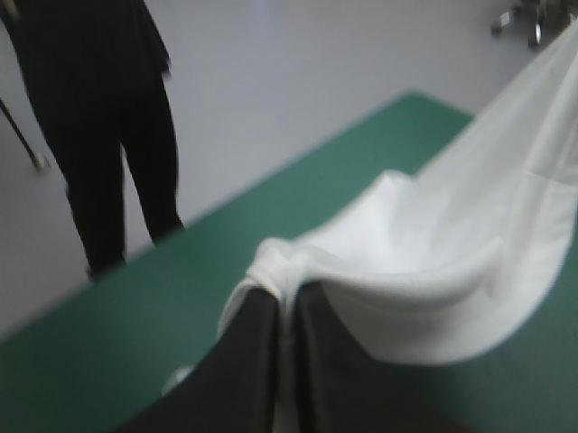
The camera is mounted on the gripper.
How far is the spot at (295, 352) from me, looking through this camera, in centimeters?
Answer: around 10.4 cm
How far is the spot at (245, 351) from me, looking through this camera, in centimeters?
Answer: around 8.1 cm
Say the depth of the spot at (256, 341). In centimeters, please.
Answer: around 8.5 cm
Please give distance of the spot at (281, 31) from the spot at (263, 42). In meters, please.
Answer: around 0.189 m
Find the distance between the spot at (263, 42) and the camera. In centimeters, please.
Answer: around 302.3 cm
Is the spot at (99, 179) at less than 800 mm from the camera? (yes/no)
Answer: no
